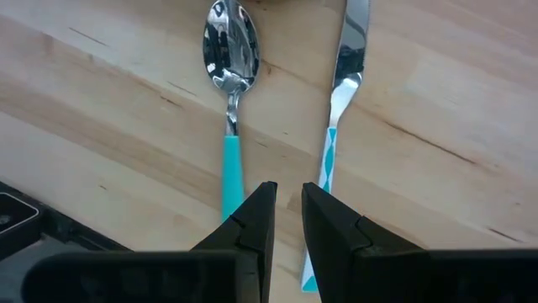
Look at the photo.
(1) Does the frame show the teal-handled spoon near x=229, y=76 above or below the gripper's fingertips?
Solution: above
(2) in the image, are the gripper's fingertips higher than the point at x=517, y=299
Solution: yes
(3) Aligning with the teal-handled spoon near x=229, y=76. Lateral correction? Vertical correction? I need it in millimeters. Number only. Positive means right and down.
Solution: (-35, -39)
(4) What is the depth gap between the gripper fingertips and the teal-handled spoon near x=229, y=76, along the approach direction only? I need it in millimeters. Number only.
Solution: 89
